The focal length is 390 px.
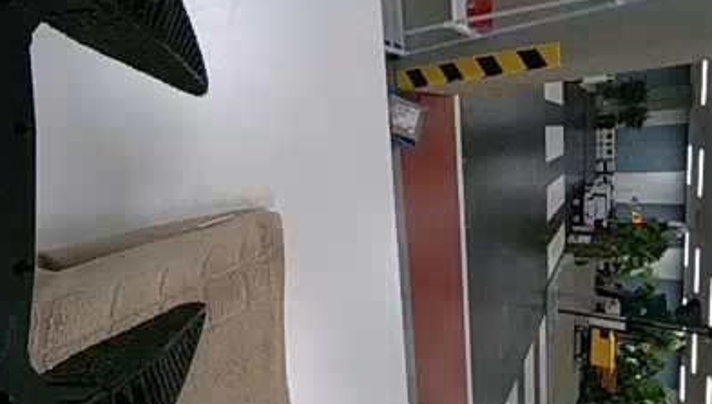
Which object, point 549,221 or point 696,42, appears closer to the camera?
point 696,42

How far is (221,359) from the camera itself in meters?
0.280

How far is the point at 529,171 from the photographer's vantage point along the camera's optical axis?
500.0 cm

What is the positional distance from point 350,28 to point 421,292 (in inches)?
90.30

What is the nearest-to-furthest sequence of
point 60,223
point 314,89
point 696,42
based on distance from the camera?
point 60,223, point 314,89, point 696,42

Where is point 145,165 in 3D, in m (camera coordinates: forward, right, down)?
(0.237, -0.126, -0.022)

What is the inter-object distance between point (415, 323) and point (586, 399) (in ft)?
28.525

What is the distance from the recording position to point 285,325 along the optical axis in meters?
0.332

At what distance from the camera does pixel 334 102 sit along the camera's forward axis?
1.250 ft

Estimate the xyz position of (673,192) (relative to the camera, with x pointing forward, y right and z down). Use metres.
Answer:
(11.880, 9.873, -0.280)

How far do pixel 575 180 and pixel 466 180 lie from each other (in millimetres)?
7074

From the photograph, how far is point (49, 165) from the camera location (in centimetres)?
19.9

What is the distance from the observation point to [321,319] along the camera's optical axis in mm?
371

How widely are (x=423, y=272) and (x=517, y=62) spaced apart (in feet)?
4.514

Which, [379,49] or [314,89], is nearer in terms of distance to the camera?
[314,89]

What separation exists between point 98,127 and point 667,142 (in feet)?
50.030

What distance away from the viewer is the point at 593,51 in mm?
1559

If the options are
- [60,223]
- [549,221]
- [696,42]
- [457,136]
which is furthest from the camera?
[549,221]

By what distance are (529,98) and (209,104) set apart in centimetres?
537.8

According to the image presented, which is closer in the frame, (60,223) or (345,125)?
(60,223)

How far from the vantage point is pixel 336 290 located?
0.389 meters

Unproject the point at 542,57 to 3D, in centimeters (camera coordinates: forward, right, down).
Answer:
(166.9, 81.0, -63.0)

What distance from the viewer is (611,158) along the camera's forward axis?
12.396 m
